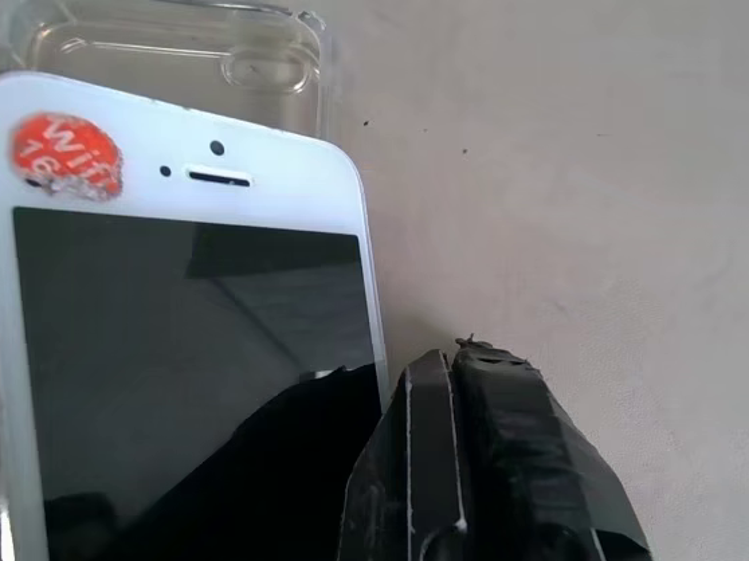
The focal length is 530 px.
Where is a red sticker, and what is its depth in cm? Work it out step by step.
Position in the image: (66, 150)
Opposite edges: (62, 192), (72, 116)
Apparent size = sqrt((72 - 62)^2 + (192 - 116)^2) = 77 px
Physical size: about 1.1 cm
Distance from the camera = focal length * physical size / apparent size = 530 * 1.1 / 77 = 7.6 cm
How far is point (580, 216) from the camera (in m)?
0.119
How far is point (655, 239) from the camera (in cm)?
12.4
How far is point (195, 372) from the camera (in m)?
0.083
